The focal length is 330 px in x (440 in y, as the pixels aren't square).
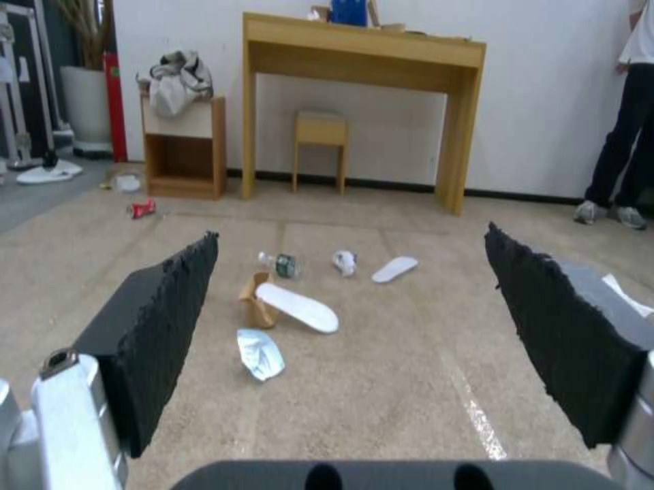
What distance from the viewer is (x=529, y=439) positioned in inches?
30.05

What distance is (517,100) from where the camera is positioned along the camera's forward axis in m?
2.399

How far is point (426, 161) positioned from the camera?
2490mm

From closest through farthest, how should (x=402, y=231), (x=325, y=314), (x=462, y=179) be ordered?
(x=325, y=314), (x=402, y=231), (x=462, y=179)

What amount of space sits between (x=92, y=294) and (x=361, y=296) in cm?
90.9

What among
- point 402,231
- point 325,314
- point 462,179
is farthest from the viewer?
point 462,179

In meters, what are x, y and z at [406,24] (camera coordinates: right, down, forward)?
(0.530, -1.121, 2.238)

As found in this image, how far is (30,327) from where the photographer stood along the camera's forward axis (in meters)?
0.921

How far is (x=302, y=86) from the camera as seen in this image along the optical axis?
7.617ft

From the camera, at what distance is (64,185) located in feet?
6.293

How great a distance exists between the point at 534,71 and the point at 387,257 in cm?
175.8

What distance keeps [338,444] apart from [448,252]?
111.4 centimetres

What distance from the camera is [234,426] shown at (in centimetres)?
72.2

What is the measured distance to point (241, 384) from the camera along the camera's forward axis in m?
0.824

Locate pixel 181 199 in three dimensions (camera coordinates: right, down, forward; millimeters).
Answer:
(-844, -192, 1899)

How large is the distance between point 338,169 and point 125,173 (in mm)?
1365

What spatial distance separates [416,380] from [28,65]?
2.648 metres

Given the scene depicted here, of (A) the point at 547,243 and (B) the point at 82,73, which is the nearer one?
(A) the point at 547,243

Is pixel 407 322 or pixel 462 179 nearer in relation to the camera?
pixel 407 322

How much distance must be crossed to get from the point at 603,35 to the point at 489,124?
33.61 inches

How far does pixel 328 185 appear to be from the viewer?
7.927ft

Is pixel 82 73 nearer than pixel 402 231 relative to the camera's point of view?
No

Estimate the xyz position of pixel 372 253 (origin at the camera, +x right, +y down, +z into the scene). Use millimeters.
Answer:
(206, 32, 1526)
